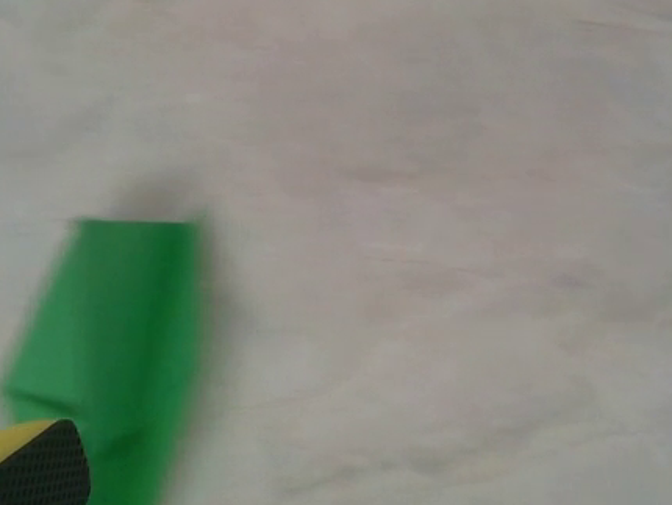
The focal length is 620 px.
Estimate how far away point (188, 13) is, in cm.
38.9
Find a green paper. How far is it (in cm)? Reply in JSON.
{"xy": [105, 358], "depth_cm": 29.8}
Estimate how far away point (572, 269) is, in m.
0.317
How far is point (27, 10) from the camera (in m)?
0.397
